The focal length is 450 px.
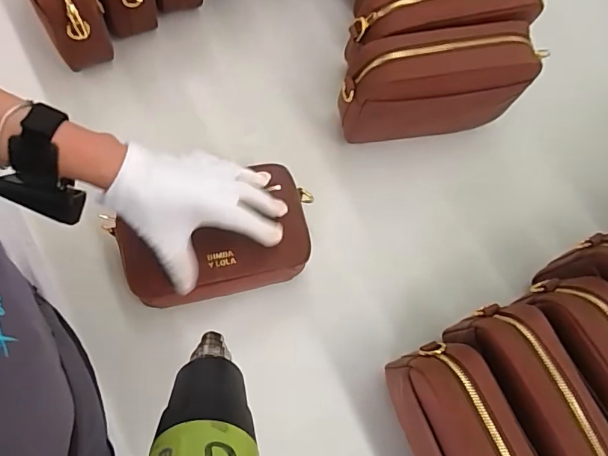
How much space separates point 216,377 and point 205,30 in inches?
18.55

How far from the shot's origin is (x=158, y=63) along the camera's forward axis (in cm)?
58.6

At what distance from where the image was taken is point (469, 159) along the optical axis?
58.7 cm

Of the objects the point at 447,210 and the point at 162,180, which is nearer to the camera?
the point at 162,180

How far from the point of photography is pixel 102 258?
494 millimetres

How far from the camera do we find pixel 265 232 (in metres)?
0.435

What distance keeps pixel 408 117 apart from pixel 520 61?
0.113 meters

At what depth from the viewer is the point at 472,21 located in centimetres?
49.6

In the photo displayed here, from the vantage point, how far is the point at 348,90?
500 millimetres

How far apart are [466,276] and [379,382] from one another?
6.38 inches

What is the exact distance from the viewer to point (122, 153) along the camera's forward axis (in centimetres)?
38.0

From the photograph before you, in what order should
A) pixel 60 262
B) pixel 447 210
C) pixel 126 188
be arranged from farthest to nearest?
1. pixel 447 210
2. pixel 60 262
3. pixel 126 188

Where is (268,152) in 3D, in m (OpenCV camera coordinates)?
(-0.047, -0.092, 0.578)

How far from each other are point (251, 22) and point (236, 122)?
139mm

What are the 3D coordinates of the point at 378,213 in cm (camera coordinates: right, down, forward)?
(8.7, -1.5, 56.3)

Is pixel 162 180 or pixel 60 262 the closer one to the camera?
pixel 162 180

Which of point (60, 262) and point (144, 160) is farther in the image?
point (60, 262)

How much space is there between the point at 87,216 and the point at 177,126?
0.164 meters

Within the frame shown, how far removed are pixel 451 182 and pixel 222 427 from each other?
42.8 cm

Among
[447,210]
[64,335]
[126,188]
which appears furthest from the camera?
[447,210]

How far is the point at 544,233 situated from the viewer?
0.568 m

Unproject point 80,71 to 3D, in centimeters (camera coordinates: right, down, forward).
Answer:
(-27.8, -19.2, 55.9)

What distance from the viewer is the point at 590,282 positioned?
43.0 cm
